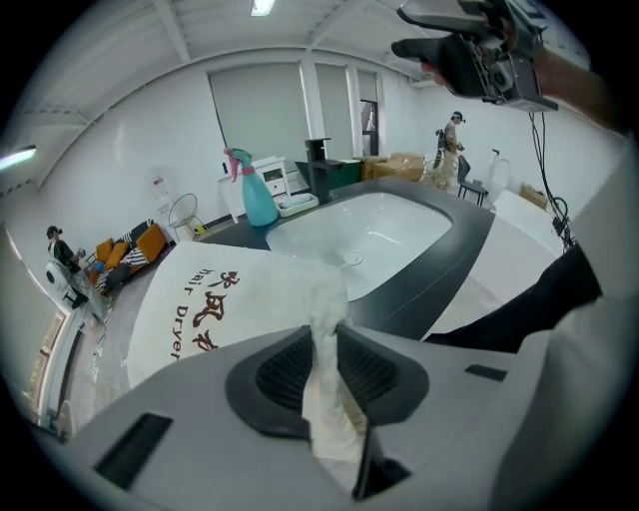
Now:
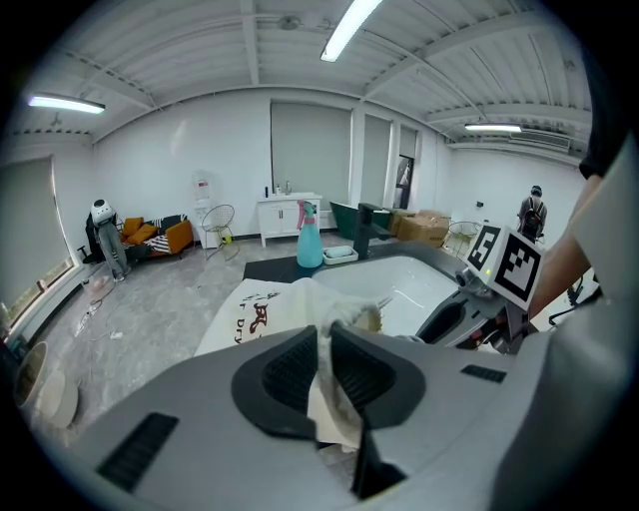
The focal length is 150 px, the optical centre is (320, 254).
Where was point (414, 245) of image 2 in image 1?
[385, 181]
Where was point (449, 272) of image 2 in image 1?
[429, 202]
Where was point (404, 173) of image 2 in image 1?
[369, 118]
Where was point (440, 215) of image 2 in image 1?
[413, 155]
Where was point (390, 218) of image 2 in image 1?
[362, 166]
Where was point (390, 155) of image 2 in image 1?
[351, 101]
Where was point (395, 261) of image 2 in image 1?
[364, 200]
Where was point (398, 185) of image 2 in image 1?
[365, 131]
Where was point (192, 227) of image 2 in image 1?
[161, 229]
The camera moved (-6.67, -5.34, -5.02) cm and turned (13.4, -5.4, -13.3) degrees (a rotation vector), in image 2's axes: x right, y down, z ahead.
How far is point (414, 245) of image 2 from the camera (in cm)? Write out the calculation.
Same point in image 1: (385, 181)
Lens distortion: too large to triangulate
Depth by eye: about 65.4 cm
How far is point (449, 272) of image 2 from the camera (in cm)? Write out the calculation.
Same point in image 1: (429, 202)
Lens distortion: too large to triangulate
Depth by eye: about 44.1 cm
